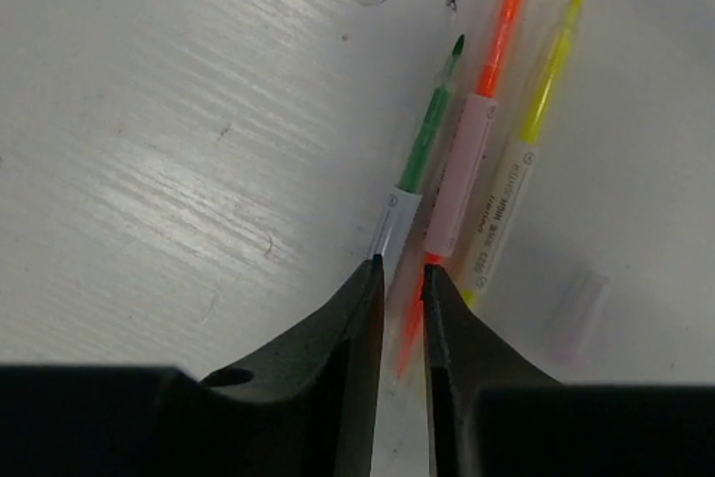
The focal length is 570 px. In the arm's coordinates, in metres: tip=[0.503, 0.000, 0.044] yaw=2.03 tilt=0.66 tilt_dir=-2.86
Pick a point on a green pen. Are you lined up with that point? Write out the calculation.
Green pen: pixel (402, 203)
Going straight down, the gripper lands at: (397, 246)
Gap right in the picture ≈ 0.001 m
Gap up in the picture ≈ 0.014 m
Picture right, in the arm's axes = (cos(yaw), sin(yaw)) = (cos(2.03), sin(2.03)) = (-0.443, 0.896)
Picture up, in the arm's axes = (-sin(yaw), cos(yaw)) = (-0.896, -0.443)
Move = gap right × picture right + gap up × picture up = 0.001 × (-0.443, 0.896) + 0.014 × (-0.896, -0.443) = (-0.013, -0.005) m
New position = tip + move = (0.503, 0.000) + (-0.013, -0.005) = (0.490, -0.005) m
Distance to move = √((-0.013)² + (-0.005)²) = 0.014 m
Lined up (within 0.02 m)? 0.014 < 0.02, so yes
